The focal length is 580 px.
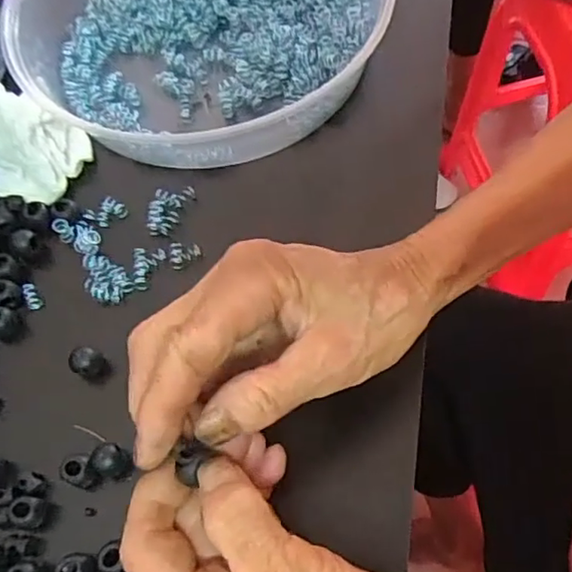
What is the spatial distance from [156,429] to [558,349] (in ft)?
1.322

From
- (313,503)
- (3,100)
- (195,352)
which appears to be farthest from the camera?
(3,100)

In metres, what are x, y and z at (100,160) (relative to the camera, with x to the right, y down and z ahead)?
(-0.109, -0.072, 0.375)

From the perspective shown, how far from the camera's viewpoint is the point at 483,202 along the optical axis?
25.7cm

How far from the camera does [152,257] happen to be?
0.330 metres

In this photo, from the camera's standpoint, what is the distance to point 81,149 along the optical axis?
0.374 metres

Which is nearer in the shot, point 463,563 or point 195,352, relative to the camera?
point 195,352

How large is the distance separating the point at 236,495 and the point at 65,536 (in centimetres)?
12.4

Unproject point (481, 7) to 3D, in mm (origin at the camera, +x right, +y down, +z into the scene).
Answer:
(422, -586, 1292)

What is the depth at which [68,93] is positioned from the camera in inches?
15.70

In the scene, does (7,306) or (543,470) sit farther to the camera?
(543,470)

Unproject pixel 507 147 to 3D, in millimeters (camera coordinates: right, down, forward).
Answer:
(556, -342, 1461)

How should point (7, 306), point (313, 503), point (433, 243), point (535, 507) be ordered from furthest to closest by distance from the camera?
point (535, 507)
point (7, 306)
point (313, 503)
point (433, 243)

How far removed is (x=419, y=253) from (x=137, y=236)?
0.174m

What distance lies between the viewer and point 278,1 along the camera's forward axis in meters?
0.408

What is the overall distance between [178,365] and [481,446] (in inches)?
15.06

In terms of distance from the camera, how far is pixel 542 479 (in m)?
0.480

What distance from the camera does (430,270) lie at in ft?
0.796

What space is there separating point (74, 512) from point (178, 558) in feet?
0.322

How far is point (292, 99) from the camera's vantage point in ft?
1.231

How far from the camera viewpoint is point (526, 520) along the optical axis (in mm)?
469

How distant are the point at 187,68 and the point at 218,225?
113mm

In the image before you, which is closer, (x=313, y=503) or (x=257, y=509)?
(x=257, y=509)
